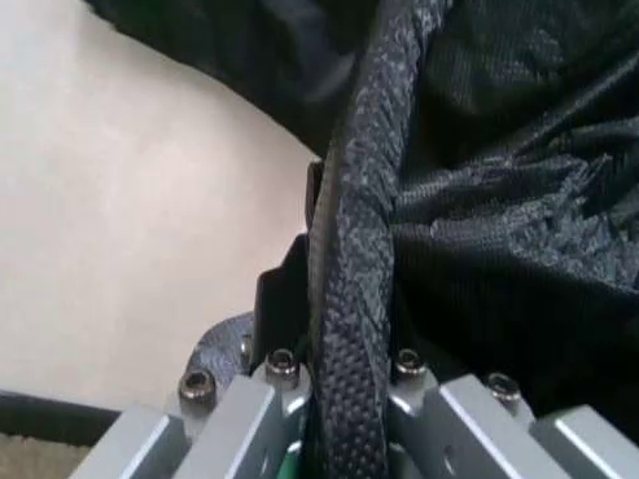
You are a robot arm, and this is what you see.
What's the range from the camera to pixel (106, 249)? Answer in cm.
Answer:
37.4 cm.
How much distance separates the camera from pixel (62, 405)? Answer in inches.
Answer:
17.5 in.
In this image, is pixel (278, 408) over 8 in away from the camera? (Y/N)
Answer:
N.
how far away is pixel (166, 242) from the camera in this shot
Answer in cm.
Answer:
39.1 cm.
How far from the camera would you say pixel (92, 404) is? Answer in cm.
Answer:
45.7 cm.
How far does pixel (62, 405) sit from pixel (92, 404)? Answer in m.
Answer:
0.031 m.
